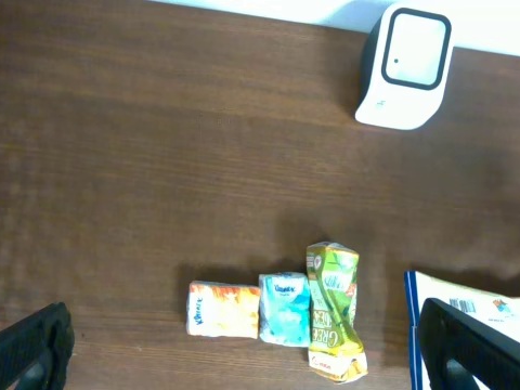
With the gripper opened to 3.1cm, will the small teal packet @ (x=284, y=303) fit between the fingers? no
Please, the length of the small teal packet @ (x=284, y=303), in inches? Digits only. 2.9
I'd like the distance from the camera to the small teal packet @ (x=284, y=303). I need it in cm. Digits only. 36.8
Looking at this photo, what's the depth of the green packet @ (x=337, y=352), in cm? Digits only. 34.7
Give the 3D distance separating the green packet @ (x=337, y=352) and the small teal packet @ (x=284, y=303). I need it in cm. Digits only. 6.9
